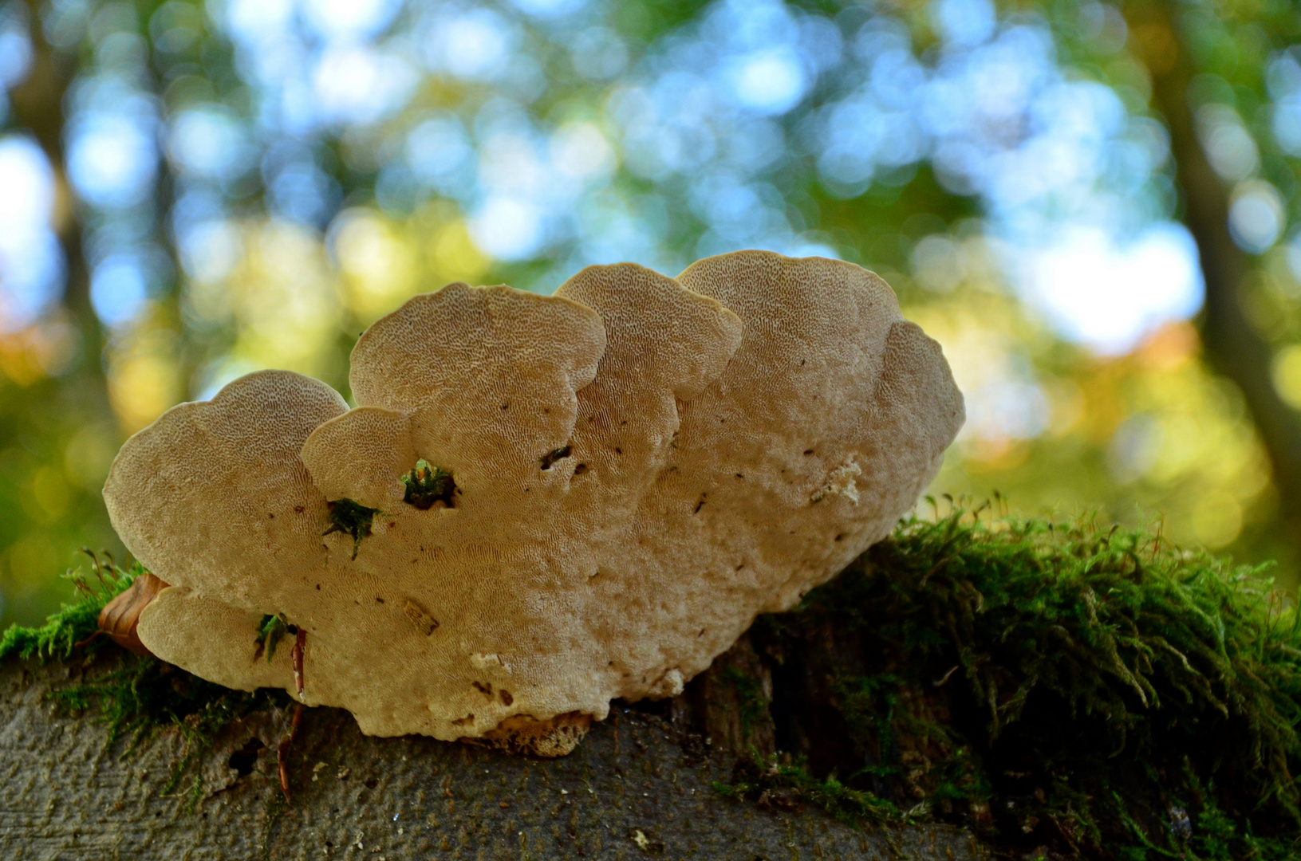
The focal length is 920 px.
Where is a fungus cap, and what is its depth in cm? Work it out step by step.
Location: (540, 492)
Endpoints: (143, 615), (950, 387)
Apparent span = sqrt((950 - 143)**2 + (615 - 387)**2) = 839 px
Physical span ~ 14.2 cm
Depth = focal length * physical span / apparent span = 920 * 14.2 / 839 = 15.6 cm
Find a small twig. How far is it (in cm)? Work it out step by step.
Location: (285, 749)
Endpoints: (285, 803), (297, 702)
Apparent span = sqrt((297 - 285)**2 + (803 - 702)**2) = 102 px
Physical span ~ 1.8 cm
Depth = focal length * physical span / apparent span = 920 * 1.8 / 102 = 16.2 cm
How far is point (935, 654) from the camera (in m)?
0.20
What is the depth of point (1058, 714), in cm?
18.8
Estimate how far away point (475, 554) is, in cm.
15.3
